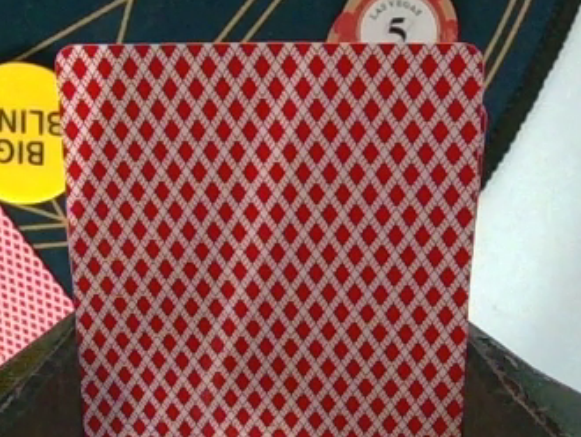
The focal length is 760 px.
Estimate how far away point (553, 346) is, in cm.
29.0
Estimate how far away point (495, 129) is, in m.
0.27
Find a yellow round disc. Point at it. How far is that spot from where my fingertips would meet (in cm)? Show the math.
Where the fingertips would meet: at (266, 328), depth ≈ 14.9 cm
Yellow round disc: at (11, 131), depth ≈ 27.0 cm
Ahead = object depth − fingertip depth = 27.0 − 14.9 = 12.1 cm
Right of the fingertips ≈ -9.2 cm
Down from the fingertips ≈ -5.6 cm
Distance = √(ahead² + right² + down²) = √(12.1² + (-9.2)² + (-5.6)²) = 16.2 cm
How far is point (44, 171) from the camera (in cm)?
27.3
